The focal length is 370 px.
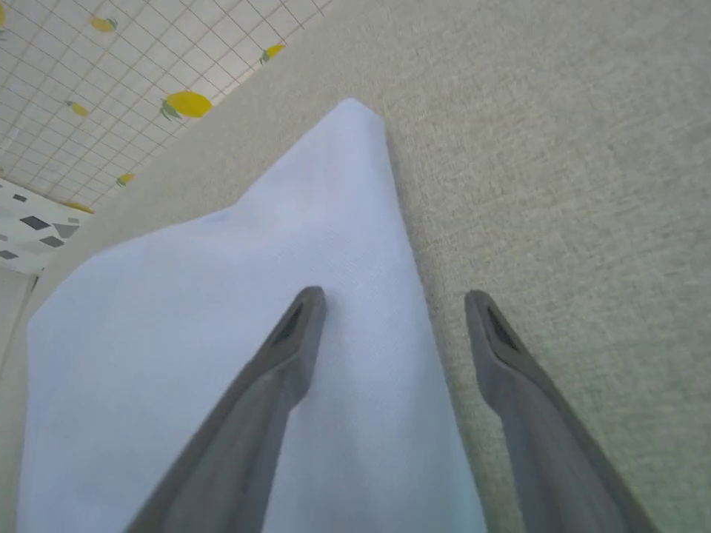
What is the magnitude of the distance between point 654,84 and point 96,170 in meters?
1.25

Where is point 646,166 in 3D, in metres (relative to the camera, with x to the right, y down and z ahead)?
(0.083, -0.028, 0.097)

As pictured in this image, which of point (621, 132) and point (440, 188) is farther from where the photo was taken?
point (440, 188)

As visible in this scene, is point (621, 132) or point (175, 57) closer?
point (621, 132)

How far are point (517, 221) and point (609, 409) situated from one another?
0.06 meters

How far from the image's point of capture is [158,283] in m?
0.19

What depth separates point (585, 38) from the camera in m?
0.12

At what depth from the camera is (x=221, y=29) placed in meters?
0.74

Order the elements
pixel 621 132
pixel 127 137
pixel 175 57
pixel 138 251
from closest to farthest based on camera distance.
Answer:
pixel 621 132 → pixel 138 251 → pixel 175 57 → pixel 127 137

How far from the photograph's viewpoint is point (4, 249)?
4.312 ft

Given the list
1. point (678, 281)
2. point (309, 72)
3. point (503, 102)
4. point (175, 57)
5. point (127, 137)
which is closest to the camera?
point (678, 281)

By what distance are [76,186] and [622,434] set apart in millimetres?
1343

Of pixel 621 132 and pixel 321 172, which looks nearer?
pixel 621 132

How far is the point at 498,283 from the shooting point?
0.11m

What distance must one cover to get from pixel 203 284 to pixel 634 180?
0.17 m

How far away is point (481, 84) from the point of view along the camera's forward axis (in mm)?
146

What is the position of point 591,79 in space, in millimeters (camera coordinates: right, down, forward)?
(80, -64, 117)

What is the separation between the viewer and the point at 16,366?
0.37m

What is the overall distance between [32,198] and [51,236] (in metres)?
0.22

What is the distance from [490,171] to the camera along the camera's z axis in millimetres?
128

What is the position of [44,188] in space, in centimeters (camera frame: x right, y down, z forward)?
(-88.3, -22.2, 107.4)

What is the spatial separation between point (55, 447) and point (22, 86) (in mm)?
961

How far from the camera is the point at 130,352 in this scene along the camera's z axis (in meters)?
0.19
